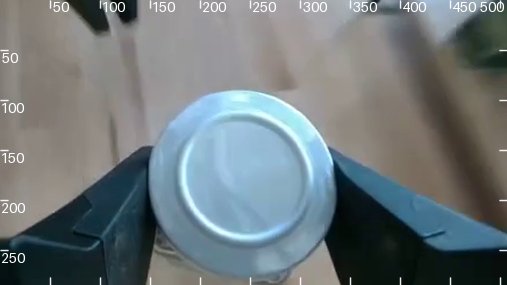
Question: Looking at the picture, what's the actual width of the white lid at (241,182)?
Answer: 4.2 centimetres

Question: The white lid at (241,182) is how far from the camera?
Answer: 8.2 centimetres

